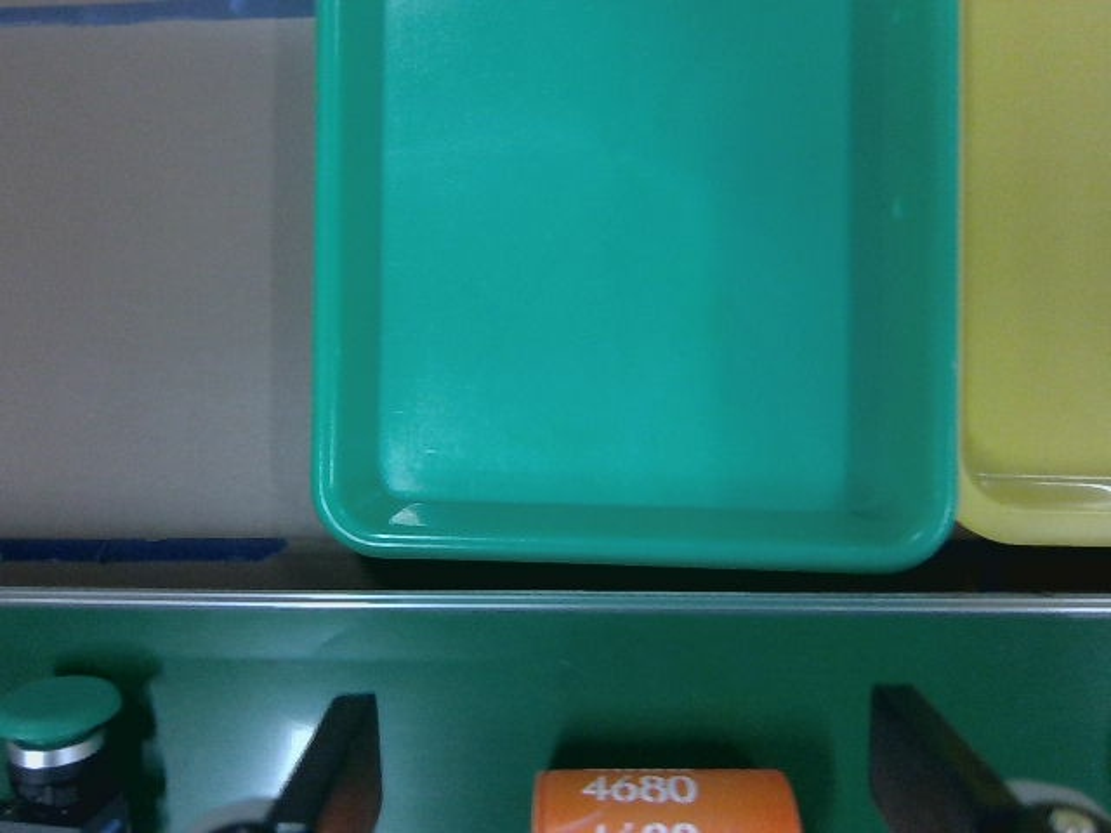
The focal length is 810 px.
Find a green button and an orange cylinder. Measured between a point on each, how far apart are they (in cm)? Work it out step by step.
Green button: at (52, 712), depth ≈ 27.7 cm
Orange cylinder: at (573, 799), depth ≈ 24.7 cm
Difference in the image plane ≈ 18.0 cm
Depth difference = 27.7 - 24.7 = 3.0 cm
Total distance = sqrt(difference in the image plane^2 + depth difference^2) = sqrt(18.0^2 + 3.0^2) = 18.2 cm
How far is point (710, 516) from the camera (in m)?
0.331
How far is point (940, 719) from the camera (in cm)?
12.9
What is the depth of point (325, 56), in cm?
32.3
